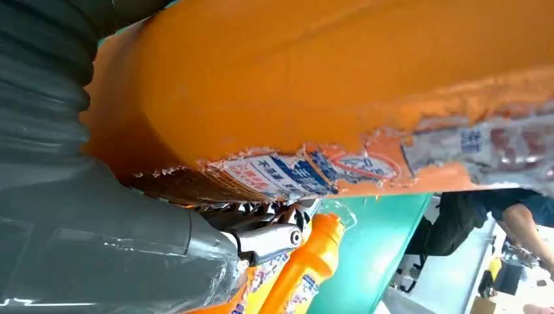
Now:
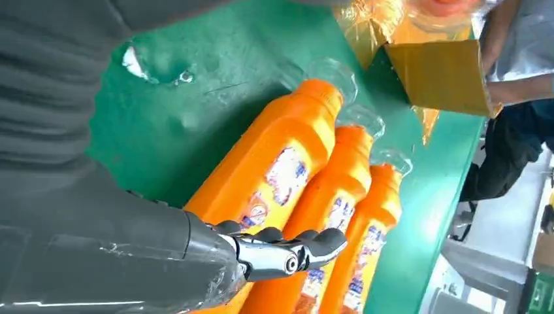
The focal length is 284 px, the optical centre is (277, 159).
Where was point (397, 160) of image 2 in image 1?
[343, 213]
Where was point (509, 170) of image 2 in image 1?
[457, 231]
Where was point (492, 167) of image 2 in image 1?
[443, 225]
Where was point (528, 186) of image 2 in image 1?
[472, 249]
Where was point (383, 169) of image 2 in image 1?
[328, 219]
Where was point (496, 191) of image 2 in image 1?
[444, 248]
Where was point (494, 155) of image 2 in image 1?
[445, 215]
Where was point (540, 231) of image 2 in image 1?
[477, 295]
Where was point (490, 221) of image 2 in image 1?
[436, 277]
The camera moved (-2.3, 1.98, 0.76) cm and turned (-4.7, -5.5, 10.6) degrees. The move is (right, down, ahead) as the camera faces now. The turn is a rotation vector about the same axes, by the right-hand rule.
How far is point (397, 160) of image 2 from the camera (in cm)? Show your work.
Same point in image 1: (343, 213)
Lens distortion: small
With the camera's turn undone = (343, 213) rotated by (4.7, 5.5, -10.6) degrees = (378, 175)
Disparity in x = 378 − 397 = -19 px
Pixels from centre = 378 − 277 = 101 px
Depth = (focal length × move right − pixels from centre × move ahead) / disparity = (284 × (-2.3) − 101 × 0.76) / (-19) = (-653.2 − 76.76) / (-19) = -729.96 / (-19) = 38.4 cm
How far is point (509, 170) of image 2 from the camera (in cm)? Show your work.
Same point in image 1: (457, 231)
Lens distortion: small
With the camera's turn undone = (457, 231) rotated by (4.7, 5.5, -10.6) degrees = (504, 172)
Disparity in x = 504 − 509 = -5 px, too small to triangulate
Estimated depth ≈ 151.3 cm
